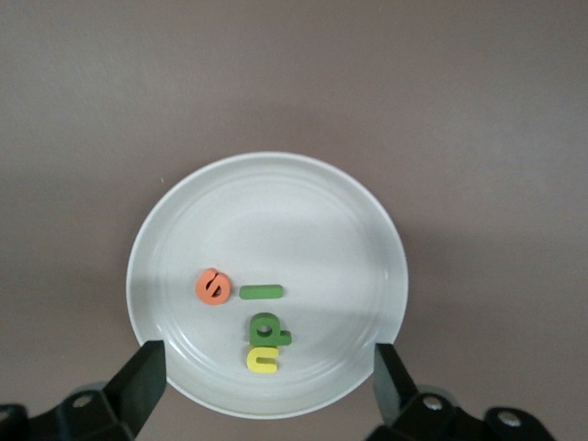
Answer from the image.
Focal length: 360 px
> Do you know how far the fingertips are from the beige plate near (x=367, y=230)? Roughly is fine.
Something like 12 cm.
